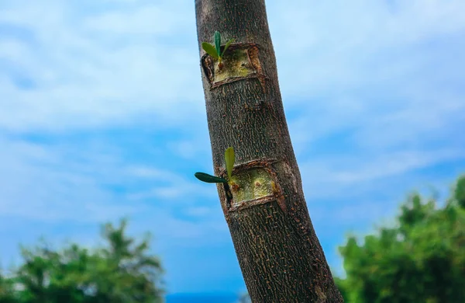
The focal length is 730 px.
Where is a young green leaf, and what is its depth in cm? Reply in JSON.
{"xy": [229, 161], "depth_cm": 35.6}
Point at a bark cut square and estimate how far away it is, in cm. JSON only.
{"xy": [233, 65], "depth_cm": 38.2}
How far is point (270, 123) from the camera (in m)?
0.374
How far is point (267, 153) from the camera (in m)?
0.367
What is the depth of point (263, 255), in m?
0.358
